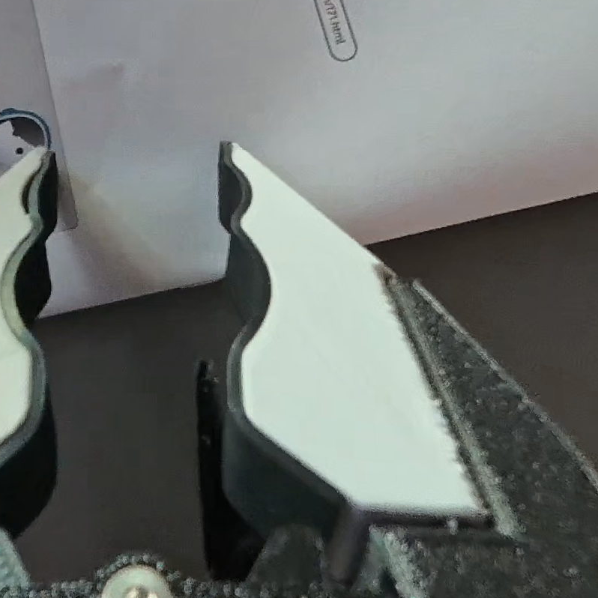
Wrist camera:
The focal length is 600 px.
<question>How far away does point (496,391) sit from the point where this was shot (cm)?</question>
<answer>8.6 cm</answer>
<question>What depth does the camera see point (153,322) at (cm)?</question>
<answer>14.6 cm</answer>
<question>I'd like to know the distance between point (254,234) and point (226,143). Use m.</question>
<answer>0.040 m</answer>
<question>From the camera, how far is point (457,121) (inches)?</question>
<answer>6.3 in</answer>
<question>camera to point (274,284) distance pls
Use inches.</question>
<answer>3.7 in</answer>
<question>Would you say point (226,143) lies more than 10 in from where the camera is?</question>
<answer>no</answer>
